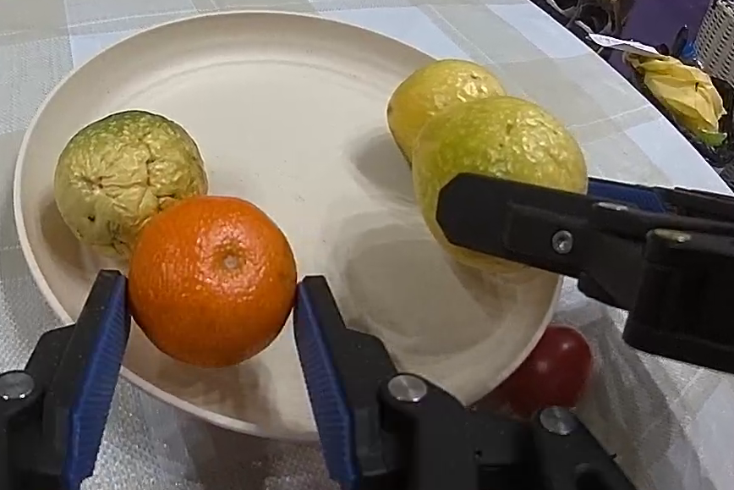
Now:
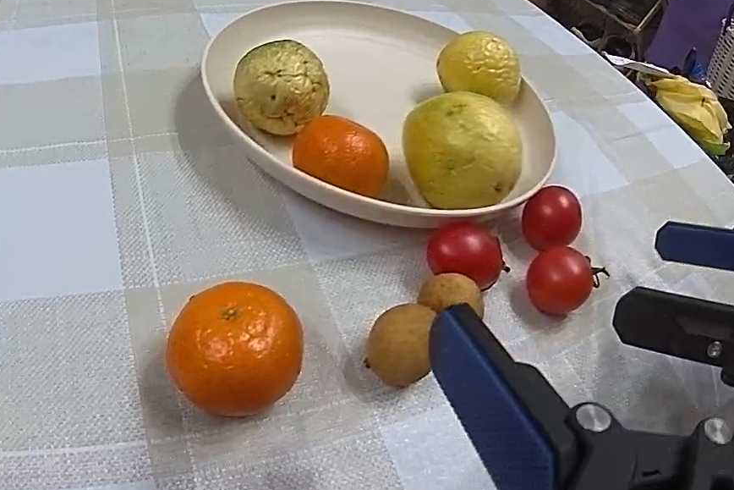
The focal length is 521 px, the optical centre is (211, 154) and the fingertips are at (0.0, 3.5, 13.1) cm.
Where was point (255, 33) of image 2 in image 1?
[127, 73]
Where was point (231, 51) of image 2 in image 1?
[77, 112]
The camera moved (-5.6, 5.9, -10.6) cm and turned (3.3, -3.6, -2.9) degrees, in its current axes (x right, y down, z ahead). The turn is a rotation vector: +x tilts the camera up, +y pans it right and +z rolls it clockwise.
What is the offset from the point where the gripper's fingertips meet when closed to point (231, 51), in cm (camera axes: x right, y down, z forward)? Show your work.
In image 1: (77, 112)
Lens distortion: small
Without the rotation = (77, 112) rotated by (-3.3, 3.6, 2.9) degrees = (113, 137)
Parallax in x = 113 - 231 = -118 px
Pixels from centre = 113 - 211 = -98 px
Depth = (focal length * move right - pixels from centre * move ahead) / parallax = (521 * (-5.6) - (-98) * (-10.6)) / (-118) = (-2917.6 - 1038.8) / (-118) = -3956.4 / (-118) = 33.5 cm
Right of the camera ≈ 1.3 cm
Down from the camera ≈ -6.8 cm
From the fingertips = (right, down, depth) - fingertips = (1.3, -6.8, 33.5) - (0.0, 3.5, 13.1) = (1.3, -10.3, 20.4) cm
Would closing now pinch that exact spot? no
